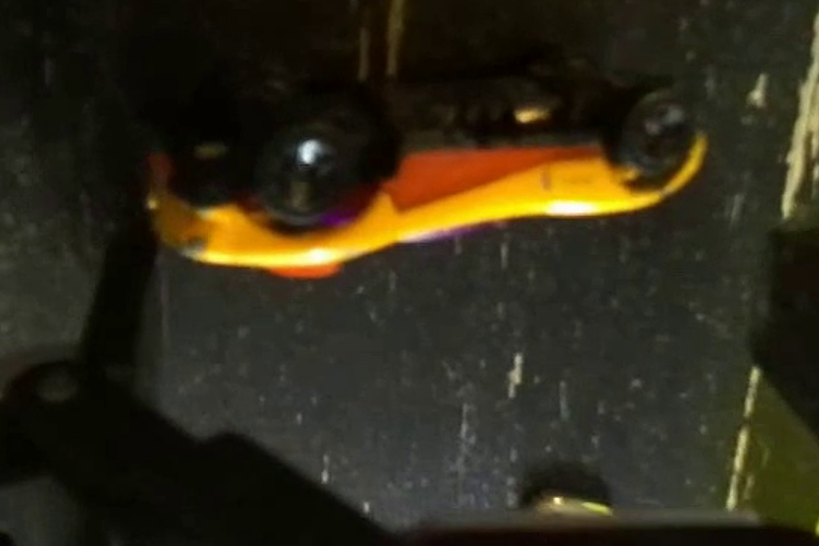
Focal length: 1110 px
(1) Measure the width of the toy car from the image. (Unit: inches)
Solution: 0.8 inches
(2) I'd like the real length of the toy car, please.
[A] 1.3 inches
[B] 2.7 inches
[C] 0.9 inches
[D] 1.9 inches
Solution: B
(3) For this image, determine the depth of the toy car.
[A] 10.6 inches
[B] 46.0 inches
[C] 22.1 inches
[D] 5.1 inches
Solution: D
